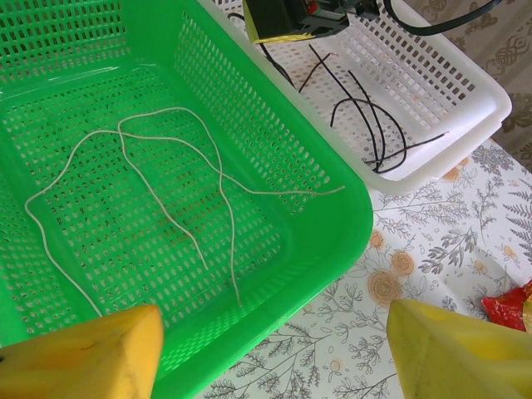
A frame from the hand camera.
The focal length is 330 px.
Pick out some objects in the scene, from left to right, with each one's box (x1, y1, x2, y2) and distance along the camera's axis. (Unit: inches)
green plastic basket: [0, 0, 372, 398], 14.0 in
white plastic basket: [234, 12, 511, 195], 17.0 in
red wrapper: [482, 280, 532, 332], 13.5 in

